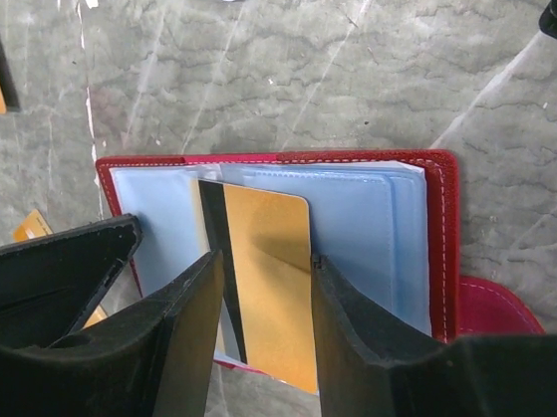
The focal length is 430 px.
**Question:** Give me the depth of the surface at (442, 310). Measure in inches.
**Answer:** ~5.4 inches.

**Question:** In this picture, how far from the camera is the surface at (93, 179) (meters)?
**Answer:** ~0.219 meters.

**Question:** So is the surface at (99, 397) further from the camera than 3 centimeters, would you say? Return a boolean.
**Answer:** True

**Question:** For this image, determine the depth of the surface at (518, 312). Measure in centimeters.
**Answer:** ~12.5 centimeters.

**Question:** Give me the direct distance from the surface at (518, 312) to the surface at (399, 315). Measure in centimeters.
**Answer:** ~3.5 centimeters.

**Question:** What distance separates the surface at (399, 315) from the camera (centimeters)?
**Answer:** ~14.2 centimeters.

